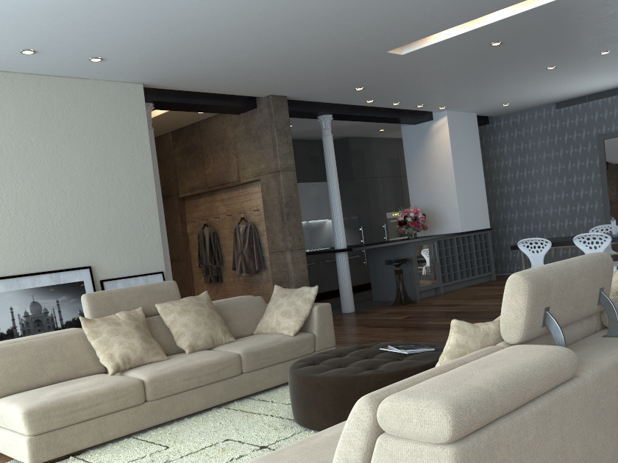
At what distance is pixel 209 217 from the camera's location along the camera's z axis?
31.4 feet

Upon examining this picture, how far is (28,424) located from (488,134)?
1040 cm

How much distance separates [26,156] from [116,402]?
117 inches

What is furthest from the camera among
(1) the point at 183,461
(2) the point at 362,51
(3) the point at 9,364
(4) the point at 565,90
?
(4) the point at 565,90

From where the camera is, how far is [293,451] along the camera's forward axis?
2381 millimetres

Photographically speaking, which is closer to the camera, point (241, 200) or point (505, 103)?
point (241, 200)

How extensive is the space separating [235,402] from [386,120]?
6.82 meters

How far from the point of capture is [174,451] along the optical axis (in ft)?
12.5

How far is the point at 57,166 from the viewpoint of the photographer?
20.6 ft

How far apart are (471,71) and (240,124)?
121 inches

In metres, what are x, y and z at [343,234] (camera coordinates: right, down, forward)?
(0.51, 0.05, 9.51)

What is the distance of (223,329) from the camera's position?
5.23 metres

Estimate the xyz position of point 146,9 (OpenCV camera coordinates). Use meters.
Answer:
(-1.21, -1.66, 4.91)

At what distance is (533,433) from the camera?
74.4 inches

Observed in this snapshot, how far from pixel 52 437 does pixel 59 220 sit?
9.39 ft

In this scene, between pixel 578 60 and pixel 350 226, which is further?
pixel 350 226

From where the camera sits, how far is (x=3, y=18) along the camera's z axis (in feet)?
15.7

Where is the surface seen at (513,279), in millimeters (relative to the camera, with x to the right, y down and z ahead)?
(732, 173, 2317)

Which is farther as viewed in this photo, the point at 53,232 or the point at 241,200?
the point at 241,200

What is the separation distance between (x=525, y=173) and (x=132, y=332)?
29.8 ft

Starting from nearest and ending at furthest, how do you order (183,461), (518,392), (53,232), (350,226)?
1. (518,392)
2. (183,461)
3. (53,232)
4. (350,226)

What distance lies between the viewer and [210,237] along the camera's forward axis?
9471 millimetres

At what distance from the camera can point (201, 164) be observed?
9428 mm
